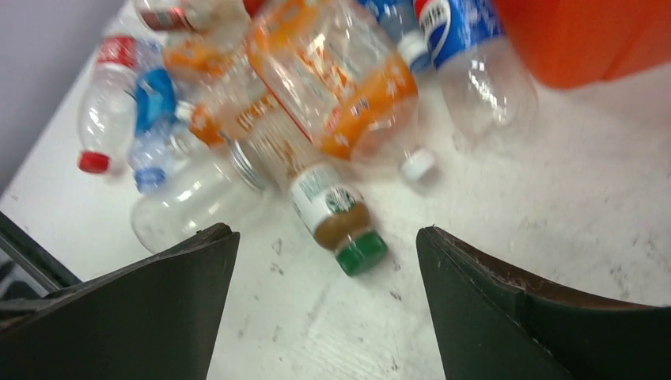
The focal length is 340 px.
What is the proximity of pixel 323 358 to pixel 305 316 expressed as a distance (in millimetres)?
37

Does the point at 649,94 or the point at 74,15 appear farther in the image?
the point at 74,15

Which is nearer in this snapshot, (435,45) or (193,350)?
(193,350)

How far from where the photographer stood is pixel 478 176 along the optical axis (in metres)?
0.291

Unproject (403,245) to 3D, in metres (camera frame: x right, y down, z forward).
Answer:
(0.061, 0.048, 0.294)

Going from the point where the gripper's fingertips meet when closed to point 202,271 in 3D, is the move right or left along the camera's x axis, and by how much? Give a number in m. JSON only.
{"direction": "left", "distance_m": 0.040}

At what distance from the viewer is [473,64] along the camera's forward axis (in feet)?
0.851

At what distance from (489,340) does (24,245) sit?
1.967 feet

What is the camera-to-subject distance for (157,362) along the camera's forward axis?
0.084 metres

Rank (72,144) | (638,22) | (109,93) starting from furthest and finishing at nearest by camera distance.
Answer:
(72,144) → (109,93) → (638,22)

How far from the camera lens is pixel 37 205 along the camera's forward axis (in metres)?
0.485

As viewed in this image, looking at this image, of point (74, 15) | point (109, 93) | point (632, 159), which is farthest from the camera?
point (74, 15)

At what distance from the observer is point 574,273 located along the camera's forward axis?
0.247m

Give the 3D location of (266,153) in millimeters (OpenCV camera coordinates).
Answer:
(-61, -33, 317)

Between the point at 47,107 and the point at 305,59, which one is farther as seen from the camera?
the point at 47,107

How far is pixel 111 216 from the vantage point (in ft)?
1.400

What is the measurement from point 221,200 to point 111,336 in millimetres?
319

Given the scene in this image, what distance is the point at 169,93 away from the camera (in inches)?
16.07

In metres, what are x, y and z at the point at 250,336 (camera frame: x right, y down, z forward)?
(-0.076, 0.136, 0.315)

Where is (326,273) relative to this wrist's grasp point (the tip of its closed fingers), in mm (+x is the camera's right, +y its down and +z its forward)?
(-3, 57, 161)

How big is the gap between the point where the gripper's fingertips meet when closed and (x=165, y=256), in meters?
0.067

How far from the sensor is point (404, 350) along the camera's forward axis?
0.881 ft

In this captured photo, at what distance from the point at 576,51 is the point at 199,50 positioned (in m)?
0.359

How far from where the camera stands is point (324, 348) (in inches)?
11.41

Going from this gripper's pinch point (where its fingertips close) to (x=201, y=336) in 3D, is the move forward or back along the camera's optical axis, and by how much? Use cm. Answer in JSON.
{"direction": "back", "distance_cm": 3.8}

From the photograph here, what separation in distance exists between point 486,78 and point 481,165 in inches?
2.89

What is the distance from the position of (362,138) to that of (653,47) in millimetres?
217
